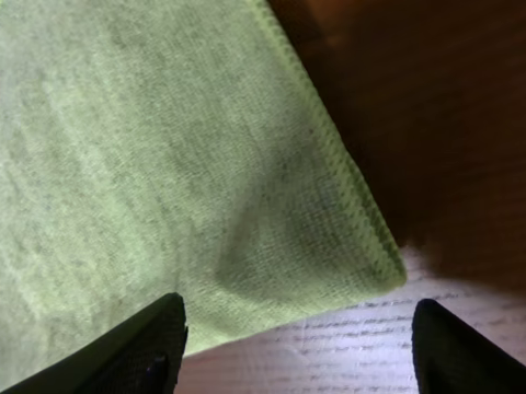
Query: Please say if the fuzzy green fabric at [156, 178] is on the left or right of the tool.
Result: left
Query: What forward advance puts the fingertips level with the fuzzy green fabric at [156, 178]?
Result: 1.8 inches
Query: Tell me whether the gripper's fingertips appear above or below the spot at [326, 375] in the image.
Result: above
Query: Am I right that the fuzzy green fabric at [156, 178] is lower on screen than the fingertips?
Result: no
